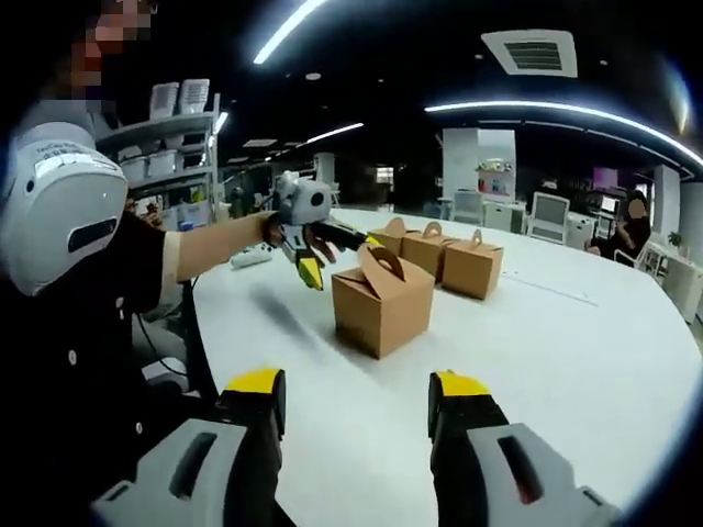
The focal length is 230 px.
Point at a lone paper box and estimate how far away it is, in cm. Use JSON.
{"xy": [382, 305], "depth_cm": 24.1}
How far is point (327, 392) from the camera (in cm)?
21.5
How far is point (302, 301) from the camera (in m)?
0.41
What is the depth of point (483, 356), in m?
0.24
